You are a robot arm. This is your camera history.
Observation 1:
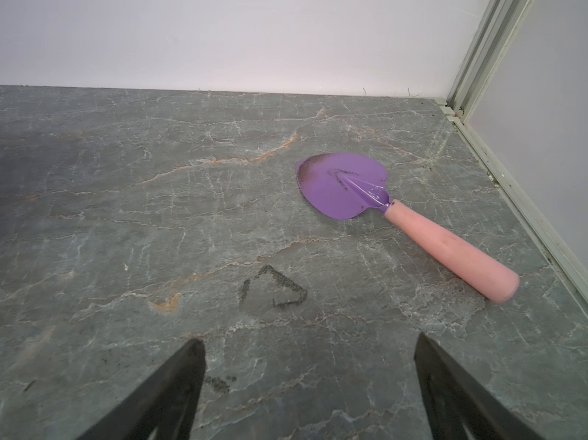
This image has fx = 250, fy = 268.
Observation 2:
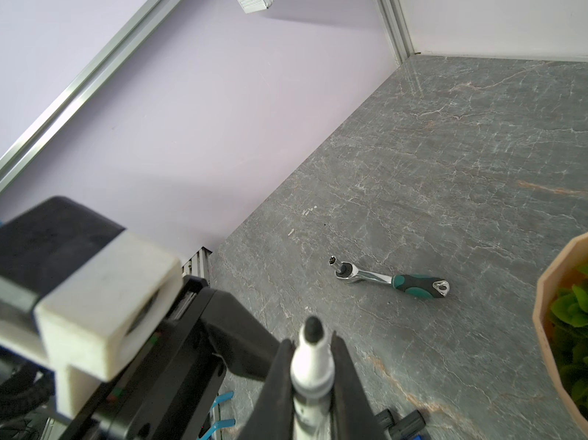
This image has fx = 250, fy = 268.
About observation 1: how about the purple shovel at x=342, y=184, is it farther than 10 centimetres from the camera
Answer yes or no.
Yes
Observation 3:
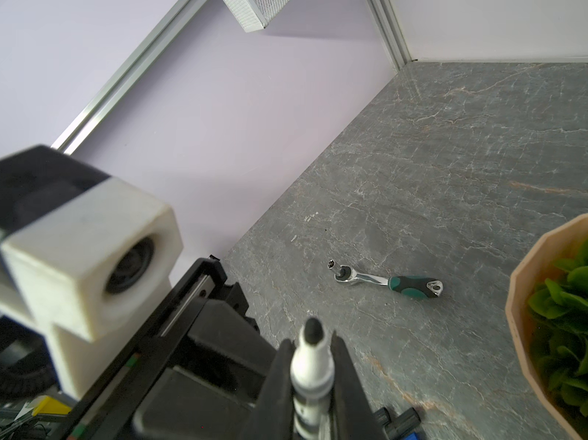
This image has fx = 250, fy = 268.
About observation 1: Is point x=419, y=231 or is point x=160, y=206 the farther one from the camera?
Point x=160, y=206
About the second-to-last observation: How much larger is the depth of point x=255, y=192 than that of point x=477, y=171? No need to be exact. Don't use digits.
Thirty-three centimetres
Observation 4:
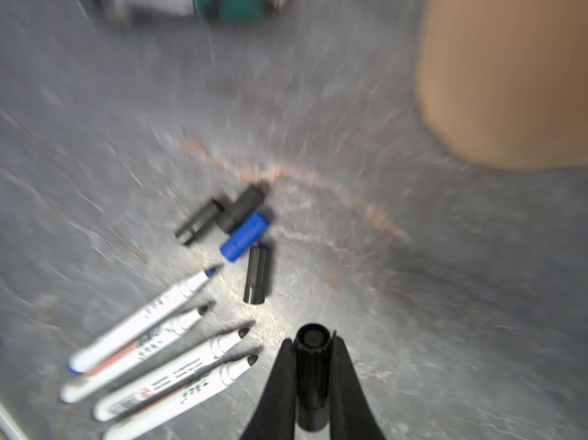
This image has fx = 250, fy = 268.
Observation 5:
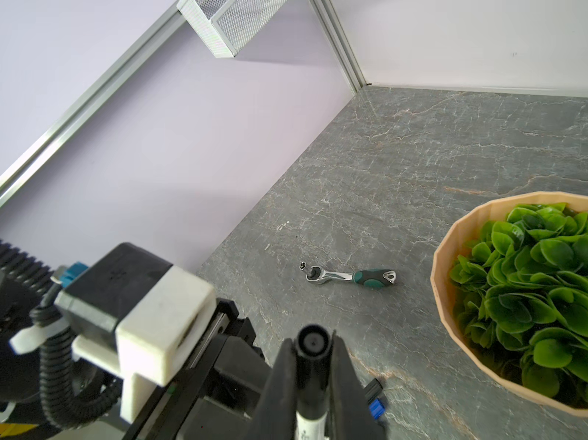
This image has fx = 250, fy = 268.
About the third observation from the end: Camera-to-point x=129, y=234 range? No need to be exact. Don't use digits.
Seven centimetres
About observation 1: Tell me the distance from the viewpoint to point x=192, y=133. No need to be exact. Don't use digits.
Thirty-one centimetres
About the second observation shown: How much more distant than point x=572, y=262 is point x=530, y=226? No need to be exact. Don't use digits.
Eleven centimetres
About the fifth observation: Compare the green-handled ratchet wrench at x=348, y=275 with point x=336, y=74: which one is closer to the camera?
The green-handled ratchet wrench at x=348, y=275
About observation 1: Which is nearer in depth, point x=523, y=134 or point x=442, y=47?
Point x=523, y=134
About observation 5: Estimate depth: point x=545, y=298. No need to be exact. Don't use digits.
Fifteen centimetres
